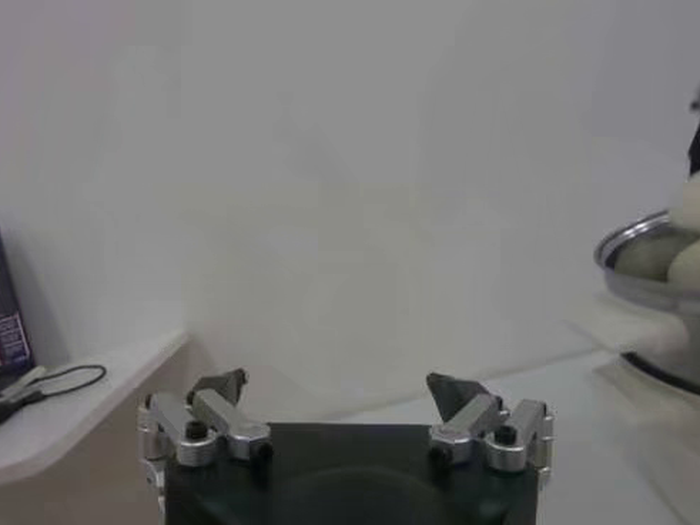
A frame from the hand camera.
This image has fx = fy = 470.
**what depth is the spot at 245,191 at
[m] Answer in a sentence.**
From the viewpoint of this photo, the spot at 245,191 is 0.683 m away.

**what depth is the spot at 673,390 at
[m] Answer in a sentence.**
From the viewpoint of this photo, the spot at 673,390 is 0.330 m away.

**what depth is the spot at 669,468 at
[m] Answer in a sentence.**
From the viewpoint of this photo, the spot at 669,468 is 0.379 m away.

